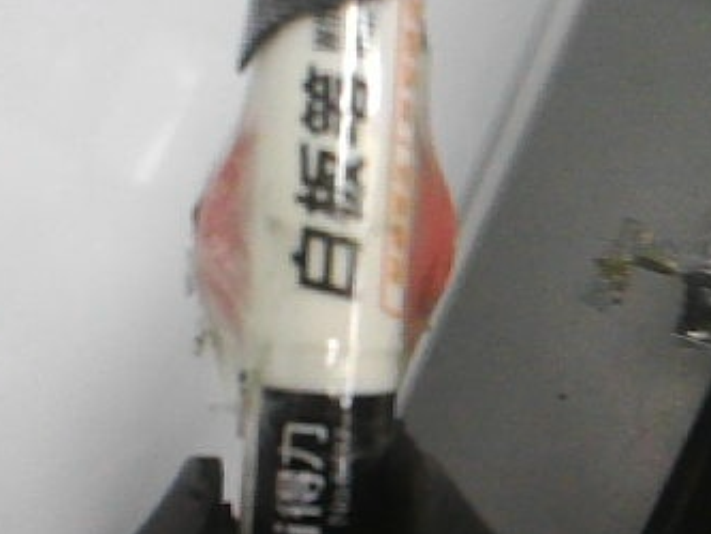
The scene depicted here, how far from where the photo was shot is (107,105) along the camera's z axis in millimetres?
286

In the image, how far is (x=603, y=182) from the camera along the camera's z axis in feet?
3.566

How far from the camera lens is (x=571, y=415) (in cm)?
105.6

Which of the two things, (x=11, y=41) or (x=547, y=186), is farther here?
(x=547, y=186)

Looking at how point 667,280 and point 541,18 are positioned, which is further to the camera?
point 667,280

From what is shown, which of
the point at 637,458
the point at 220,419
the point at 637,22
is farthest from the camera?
the point at 637,22

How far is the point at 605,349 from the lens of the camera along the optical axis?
106.2 centimetres

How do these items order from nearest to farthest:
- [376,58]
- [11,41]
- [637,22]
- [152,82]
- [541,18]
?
[376,58] < [11,41] < [152,82] < [541,18] < [637,22]

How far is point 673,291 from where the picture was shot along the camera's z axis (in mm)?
1061

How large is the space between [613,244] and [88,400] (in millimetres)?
843

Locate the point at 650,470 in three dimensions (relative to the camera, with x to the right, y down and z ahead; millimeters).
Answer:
(288, 200, 1037)

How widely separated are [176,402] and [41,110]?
0.106 metres

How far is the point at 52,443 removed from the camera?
0.303m

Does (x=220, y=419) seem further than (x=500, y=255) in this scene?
No

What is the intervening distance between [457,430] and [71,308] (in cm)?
80.9

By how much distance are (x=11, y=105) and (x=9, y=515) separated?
119 millimetres

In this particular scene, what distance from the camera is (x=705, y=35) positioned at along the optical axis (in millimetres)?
1097

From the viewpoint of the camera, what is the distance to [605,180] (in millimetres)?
1087

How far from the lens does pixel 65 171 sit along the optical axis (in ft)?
0.925

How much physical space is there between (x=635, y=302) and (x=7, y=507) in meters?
0.856

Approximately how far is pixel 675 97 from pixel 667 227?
0.135m

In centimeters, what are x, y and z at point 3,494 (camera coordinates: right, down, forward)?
(-10.1, 6.5, 29.6)

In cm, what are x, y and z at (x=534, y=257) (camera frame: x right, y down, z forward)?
(18.4, -1.0, 108.3)
